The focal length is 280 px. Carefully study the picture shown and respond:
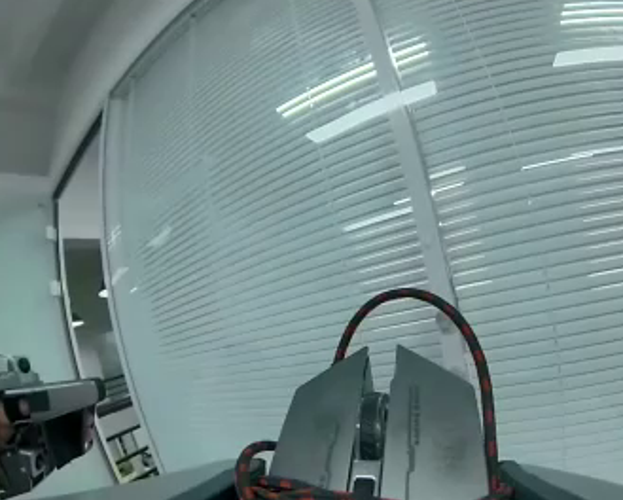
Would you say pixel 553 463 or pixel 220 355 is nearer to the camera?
pixel 553 463

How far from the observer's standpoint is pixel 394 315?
0.514m

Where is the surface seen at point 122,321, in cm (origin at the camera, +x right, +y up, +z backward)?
(-81.7, -26.1, -113.1)

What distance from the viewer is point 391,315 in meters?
0.518

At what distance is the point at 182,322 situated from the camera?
2.841 ft

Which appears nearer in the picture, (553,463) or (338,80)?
(553,463)

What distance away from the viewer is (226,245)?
0.770 meters

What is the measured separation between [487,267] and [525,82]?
1.210ft

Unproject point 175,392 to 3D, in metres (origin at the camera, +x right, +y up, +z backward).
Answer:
(-0.497, -0.469, -0.900)

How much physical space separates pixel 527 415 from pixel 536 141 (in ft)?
1.638

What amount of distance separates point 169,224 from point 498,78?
3.145ft

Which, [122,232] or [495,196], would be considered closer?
[495,196]

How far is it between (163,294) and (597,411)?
118.9 cm

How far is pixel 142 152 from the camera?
109.3 centimetres

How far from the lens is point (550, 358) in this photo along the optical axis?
35.0 centimetres

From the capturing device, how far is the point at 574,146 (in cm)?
37.3

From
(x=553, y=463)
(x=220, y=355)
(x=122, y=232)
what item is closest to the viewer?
(x=553, y=463)

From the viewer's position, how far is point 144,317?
1.008 meters

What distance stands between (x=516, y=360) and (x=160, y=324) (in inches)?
41.24

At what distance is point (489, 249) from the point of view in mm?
432

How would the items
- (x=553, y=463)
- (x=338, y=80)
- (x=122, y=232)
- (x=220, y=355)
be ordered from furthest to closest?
1. (x=122, y=232)
2. (x=220, y=355)
3. (x=338, y=80)
4. (x=553, y=463)

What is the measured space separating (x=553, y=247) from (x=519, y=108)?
26.4 cm

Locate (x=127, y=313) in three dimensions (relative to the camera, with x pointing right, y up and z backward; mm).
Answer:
(-757, -222, -1094)
